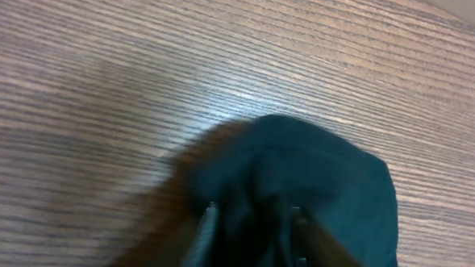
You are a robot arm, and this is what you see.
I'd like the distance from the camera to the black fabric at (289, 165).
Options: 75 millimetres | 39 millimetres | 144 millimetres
144 millimetres
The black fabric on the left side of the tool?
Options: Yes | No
No
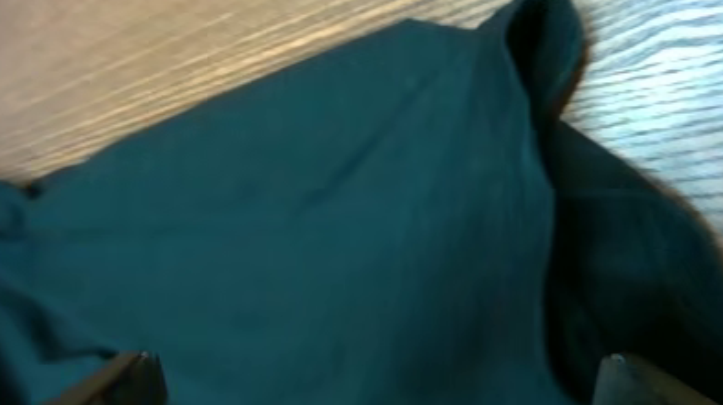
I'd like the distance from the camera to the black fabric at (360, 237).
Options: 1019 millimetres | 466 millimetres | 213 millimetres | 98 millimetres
213 millimetres
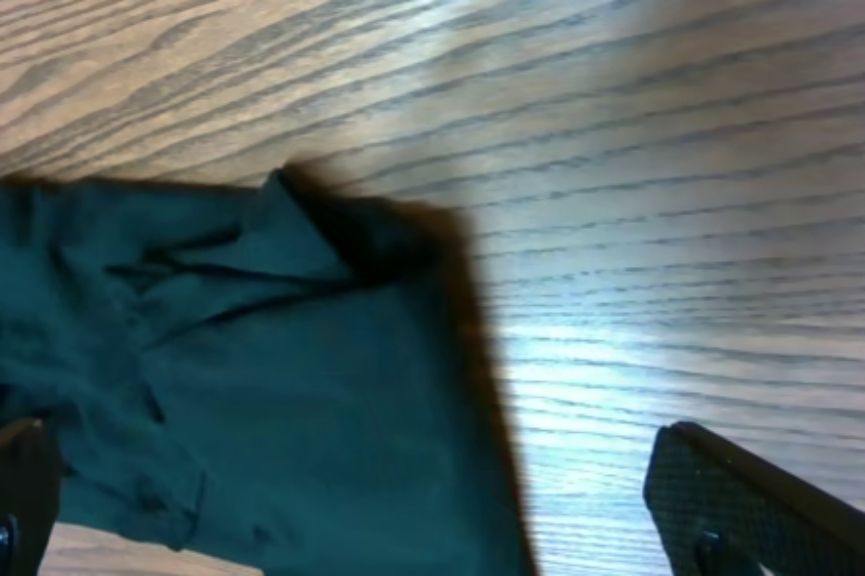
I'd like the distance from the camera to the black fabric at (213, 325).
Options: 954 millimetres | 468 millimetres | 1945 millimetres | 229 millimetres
229 millimetres
